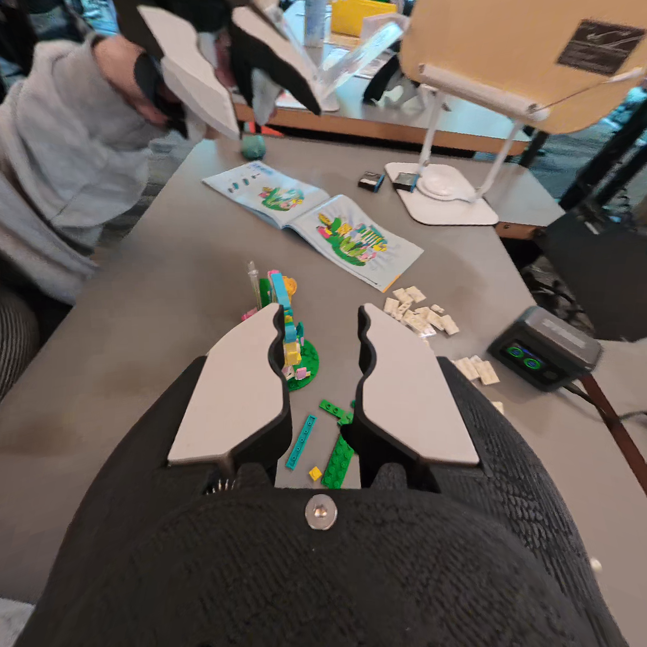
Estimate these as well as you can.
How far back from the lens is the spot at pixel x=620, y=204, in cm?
191.9 centimeters, roughly.
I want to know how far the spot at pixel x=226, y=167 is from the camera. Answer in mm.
That's 523 millimeters.
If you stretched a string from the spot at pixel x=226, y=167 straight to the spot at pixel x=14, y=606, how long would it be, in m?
Around 0.594 meters.
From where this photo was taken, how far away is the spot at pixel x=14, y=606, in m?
The spot at pixel x=14, y=606 sits about 0.167 meters away.
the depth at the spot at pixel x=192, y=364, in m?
Close to 0.090 meters.
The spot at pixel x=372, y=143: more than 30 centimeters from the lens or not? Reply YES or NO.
YES
